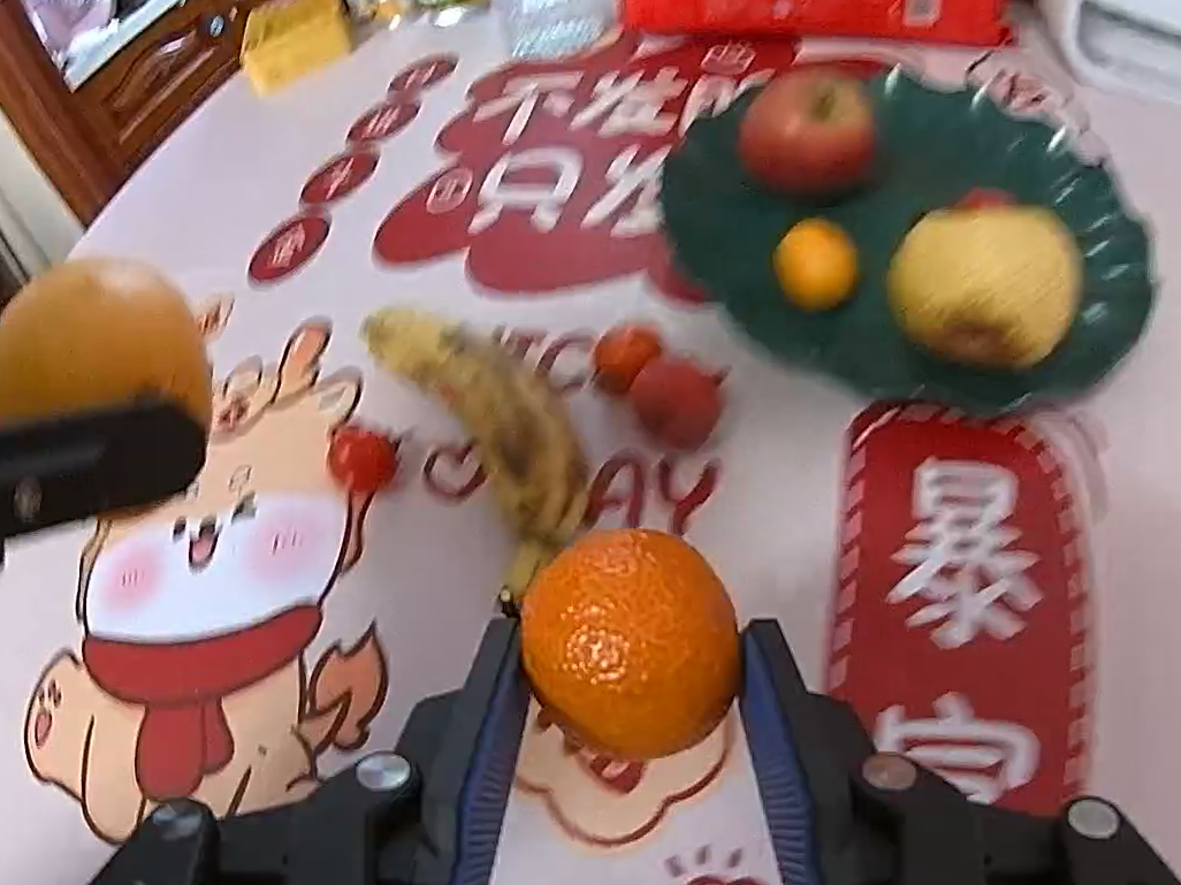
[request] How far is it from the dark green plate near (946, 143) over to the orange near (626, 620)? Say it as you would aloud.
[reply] fourteen inches
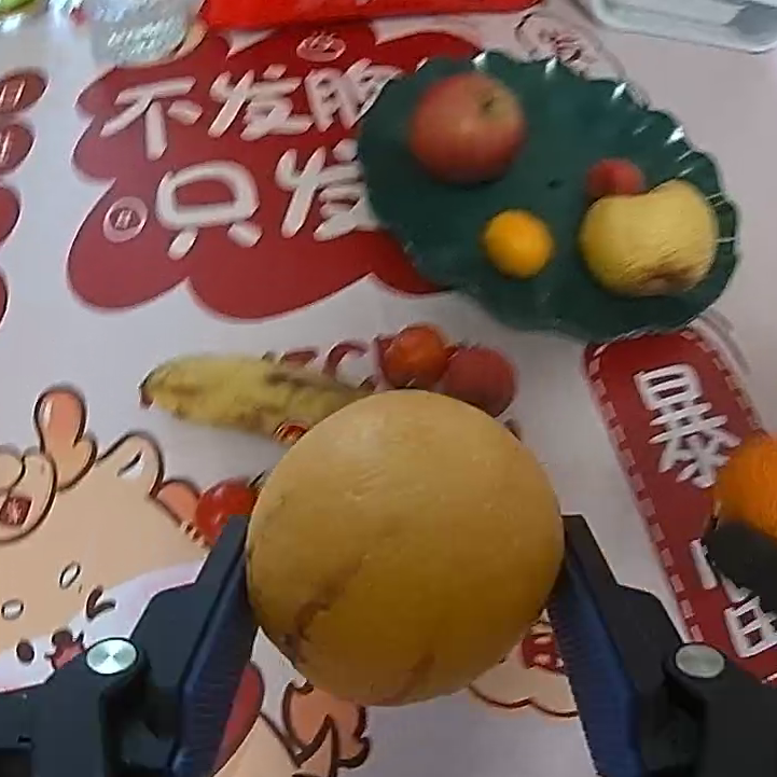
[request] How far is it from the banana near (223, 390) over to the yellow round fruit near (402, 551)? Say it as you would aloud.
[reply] eight inches
